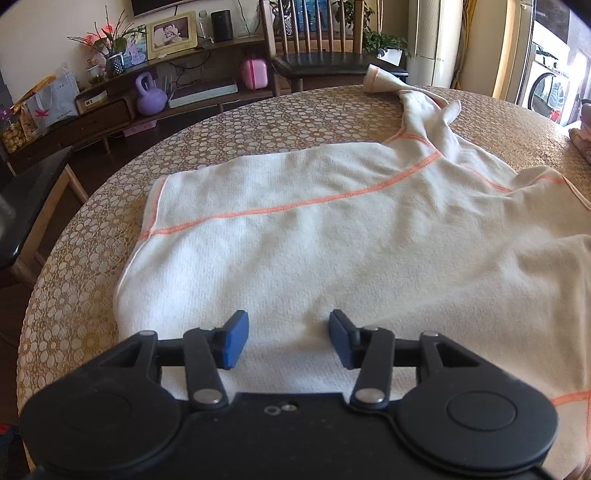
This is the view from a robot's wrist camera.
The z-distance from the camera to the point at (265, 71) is 123.6 centimeters.
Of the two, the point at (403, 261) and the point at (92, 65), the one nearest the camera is the point at (403, 261).
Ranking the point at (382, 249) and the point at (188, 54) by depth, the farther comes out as the point at (188, 54).
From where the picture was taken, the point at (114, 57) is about 101.3 centimeters away.
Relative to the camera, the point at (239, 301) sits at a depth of 17.4 centimeters.
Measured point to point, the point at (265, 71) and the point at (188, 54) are 43.6 centimeters apart.
